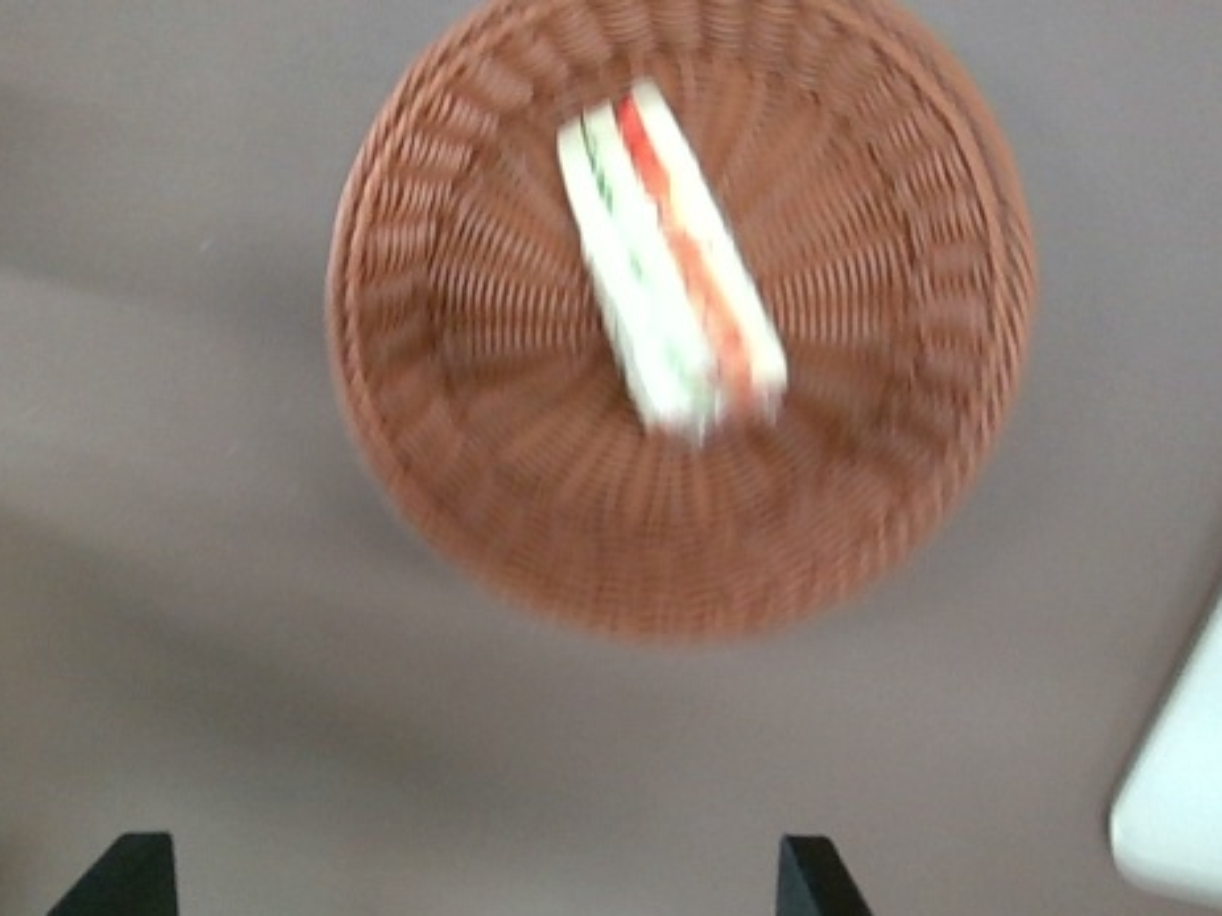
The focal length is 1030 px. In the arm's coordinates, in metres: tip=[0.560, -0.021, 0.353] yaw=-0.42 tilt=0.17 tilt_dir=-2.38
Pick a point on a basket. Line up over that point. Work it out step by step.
Basket: pixel (476, 458)
Where the gripper would land: (576, 403)
Gap right in the image ~ -0.048 m
Gap up in the image ~ -0.025 m
Image right, in the arm's axes = (cos(yaw), sin(yaw)) = (cos(-0.42), sin(-0.42)) = (0.913, -0.408)
Image up, in the arm's axes = (-sin(yaw), cos(yaw)) = (0.408, 0.913)
Move = gap right * image right + gap up * image up = -0.048 * (0.913, -0.408) + (-0.025) * (0.408, 0.913) = (-0.054, -0.003) m
Target = tip + move = (0.560, -0.021) + (-0.054, -0.003) = (0.506, -0.024) m
Distance to move = sqrt((-0.054)**2 + (-0.003)**2) = 0.054 m
Lined up to begin with (within 0.02 m)? 0.054 >= 0.02, so no
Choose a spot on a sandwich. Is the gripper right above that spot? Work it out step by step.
Sandwich: pixel (671, 262)
Where the gripper would land: (576, 403)
Gap right in the image ~ 0.040 m
Gap up in the image ~ 0.072 m
Image right, in the arm's axes = (cos(yaw), sin(yaw)) = (cos(-0.42), sin(-0.42)) = (0.913, -0.408)
Image up, in the arm's axes = (-sin(yaw), cos(yaw)) = (0.408, 0.913)
Move = gap right * image right + gap up * image up = 0.040 * (0.913, -0.408) + 0.072 * (0.408, 0.913) = (0.066, 0.049) m
Target = tip + move = (0.560, -0.021) + (0.066, 0.049) = (0.626, 0.028) m
Distance to move = sqrt(0.066**2 + 0.049**2) = 0.082 m
Lined up (within 0.02 m)? 0.082 >= 0.02, so no
